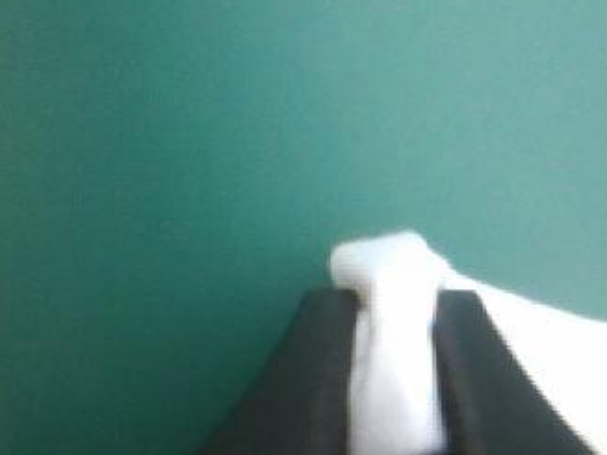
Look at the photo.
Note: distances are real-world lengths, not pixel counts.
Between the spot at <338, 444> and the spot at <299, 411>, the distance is 8mm.
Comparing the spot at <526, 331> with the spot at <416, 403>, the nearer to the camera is the spot at <416, 403>.
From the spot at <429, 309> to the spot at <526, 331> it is 26mm.
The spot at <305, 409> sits 89mm from the camera.
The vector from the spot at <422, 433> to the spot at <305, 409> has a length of 22mm.
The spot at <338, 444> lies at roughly 94mm from the camera.
